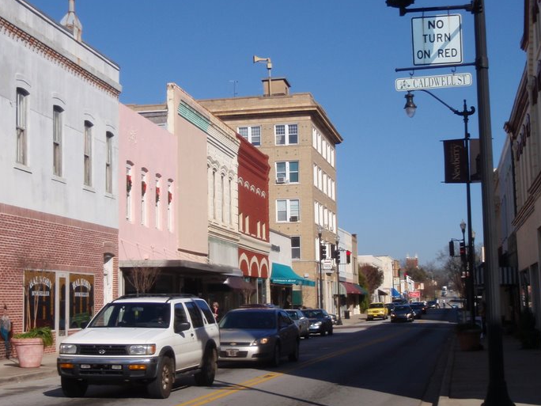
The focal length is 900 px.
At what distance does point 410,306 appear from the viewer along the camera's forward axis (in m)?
73.5

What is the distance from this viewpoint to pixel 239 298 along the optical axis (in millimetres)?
51700

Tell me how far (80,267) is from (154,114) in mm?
12324

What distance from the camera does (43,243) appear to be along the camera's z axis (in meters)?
27.1

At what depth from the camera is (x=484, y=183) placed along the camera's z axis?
38.6ft

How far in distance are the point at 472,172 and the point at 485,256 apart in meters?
18.7

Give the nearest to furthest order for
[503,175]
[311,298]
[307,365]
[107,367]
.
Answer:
[107,367]
[307,365]
[503,175]
[311,298]

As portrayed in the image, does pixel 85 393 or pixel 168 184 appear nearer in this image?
pixel 85 393

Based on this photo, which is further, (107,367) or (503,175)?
(503,175)

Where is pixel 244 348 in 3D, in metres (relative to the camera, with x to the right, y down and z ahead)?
(-0.67, 3.68, 22.88)

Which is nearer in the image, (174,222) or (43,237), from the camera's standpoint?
(43,237)

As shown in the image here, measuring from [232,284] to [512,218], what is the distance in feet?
46.2

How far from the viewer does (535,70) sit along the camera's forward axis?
87.8ft

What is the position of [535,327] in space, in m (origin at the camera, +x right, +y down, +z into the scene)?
(9.20, 4.32, 32.05)

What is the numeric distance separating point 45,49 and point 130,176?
813cm

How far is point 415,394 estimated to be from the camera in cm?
1777

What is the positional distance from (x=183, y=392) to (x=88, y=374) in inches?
93.7

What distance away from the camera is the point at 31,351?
21949 millimetres

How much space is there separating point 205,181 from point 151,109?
5.28 m

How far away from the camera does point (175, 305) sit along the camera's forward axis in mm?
17307

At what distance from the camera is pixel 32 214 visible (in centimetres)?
2637

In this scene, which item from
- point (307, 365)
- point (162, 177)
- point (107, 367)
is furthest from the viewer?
point (162, 177)

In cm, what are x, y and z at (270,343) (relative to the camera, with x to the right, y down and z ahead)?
(-1, 361, 2320)
